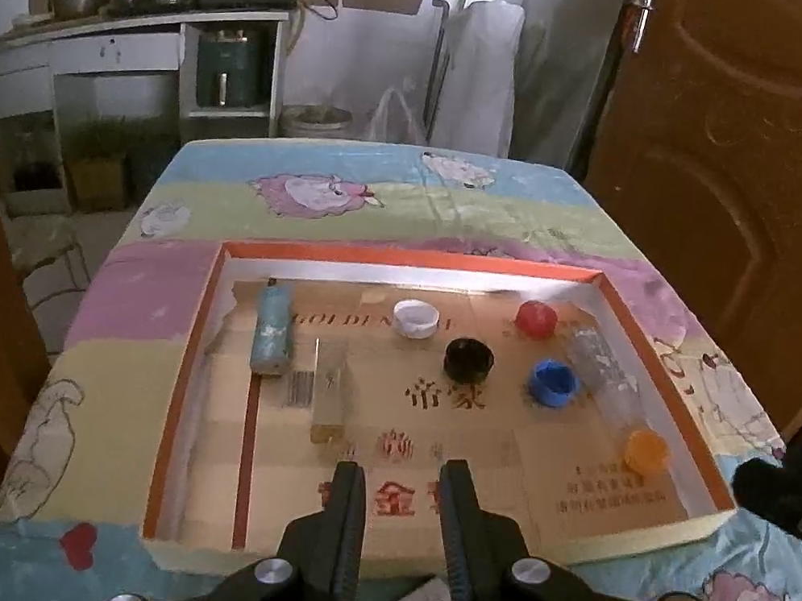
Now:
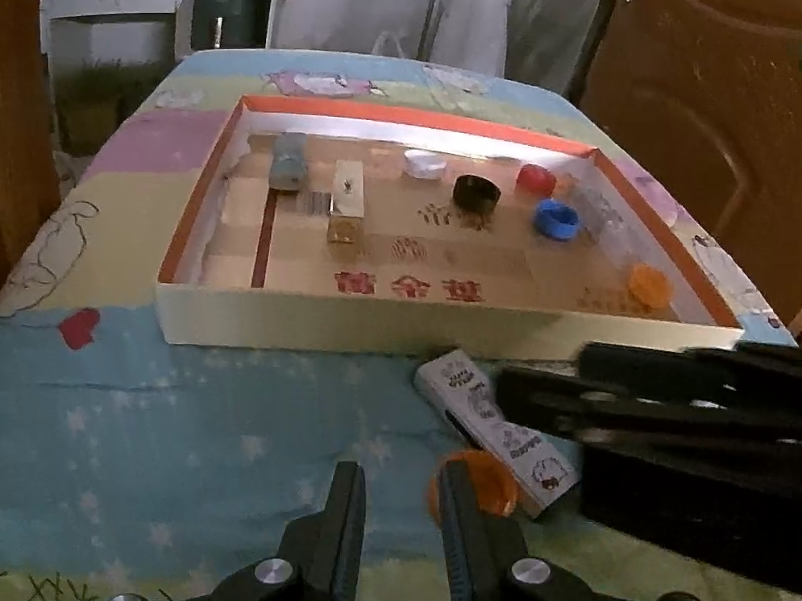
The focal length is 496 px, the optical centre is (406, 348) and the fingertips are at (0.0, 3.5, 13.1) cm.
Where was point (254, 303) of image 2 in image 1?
[236, 559]
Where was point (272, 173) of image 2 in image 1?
[254, 355]
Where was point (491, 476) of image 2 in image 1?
out of view
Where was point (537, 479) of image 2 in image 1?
out of view
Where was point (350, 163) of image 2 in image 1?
[333, 342]
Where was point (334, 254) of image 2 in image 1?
[319, 455]
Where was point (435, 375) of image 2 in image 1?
out of view
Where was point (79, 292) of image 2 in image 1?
[74, 502]
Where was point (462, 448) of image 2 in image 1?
out of view
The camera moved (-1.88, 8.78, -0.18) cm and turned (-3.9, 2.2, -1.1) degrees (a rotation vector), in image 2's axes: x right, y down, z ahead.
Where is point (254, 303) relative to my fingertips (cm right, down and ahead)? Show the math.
Same point in image 1: (236, 559)
Lens distortion: too large to triangulate
Depth ≈ 18.2 cm
Right of the camera ≈ -5.8 cm
Down from the camera ≈ -1.7 cm
From the fingertips = (right, down, depth) - fingertips = (-5.8, -1.7, 18.2) - (0.0, 3.5, 13.1) = (-5.8, -5.2, 5.1) cm
Would closing now pinch that exact spot? no
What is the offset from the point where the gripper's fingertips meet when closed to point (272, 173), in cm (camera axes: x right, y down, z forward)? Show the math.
Same point in image 1: (254, 355)
Lens distortion: too large to triangulate
Depth ≈ 27.4 cm
Right of the camera ≈ -8.0 cm
Down from the camera ≈ -10.4 cm
From the fingertips = (right, down, depth) - fingertips = (-8.0, -10.4, 27.4) - (0.0, 3.5, 13.1) = (-8.0, -13.9, 14.3) cm
Would closing now pinch that exact spot? no
